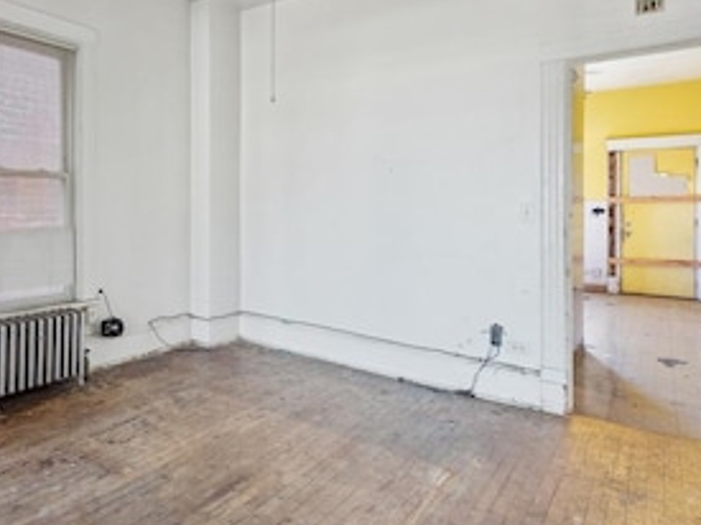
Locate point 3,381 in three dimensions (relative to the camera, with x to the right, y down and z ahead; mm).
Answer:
(-2003, 712, 2819)

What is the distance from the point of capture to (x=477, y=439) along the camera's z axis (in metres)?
3.37

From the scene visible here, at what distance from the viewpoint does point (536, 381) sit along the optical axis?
391cm

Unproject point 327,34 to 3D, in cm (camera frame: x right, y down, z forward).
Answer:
(-23, -179, 433)

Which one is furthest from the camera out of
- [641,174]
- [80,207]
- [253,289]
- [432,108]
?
[641,174]

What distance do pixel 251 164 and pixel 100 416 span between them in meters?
2.59

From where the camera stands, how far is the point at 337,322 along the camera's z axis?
4482mm

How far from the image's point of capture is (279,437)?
302 cm

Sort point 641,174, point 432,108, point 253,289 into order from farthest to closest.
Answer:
1. point 641,174
2. point 253,289
3. point 432,108

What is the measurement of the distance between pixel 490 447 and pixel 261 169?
2655 millimetres

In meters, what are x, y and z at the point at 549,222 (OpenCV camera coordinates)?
(1.04, -0.27, 3.81)

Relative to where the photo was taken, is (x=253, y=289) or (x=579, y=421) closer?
(x=579, y=421)

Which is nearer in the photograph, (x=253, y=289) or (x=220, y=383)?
(x=220, y=383)

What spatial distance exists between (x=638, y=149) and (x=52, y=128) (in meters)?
8.13

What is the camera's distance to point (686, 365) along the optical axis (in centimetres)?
541

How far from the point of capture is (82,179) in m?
3.44

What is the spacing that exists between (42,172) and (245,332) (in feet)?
7.62

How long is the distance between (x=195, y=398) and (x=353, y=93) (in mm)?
2513

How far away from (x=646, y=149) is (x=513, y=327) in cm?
618

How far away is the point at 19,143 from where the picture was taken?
305 centimetres

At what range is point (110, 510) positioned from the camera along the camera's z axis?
6.87ft

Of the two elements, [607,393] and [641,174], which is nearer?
[607,393]

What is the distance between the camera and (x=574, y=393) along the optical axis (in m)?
4.34
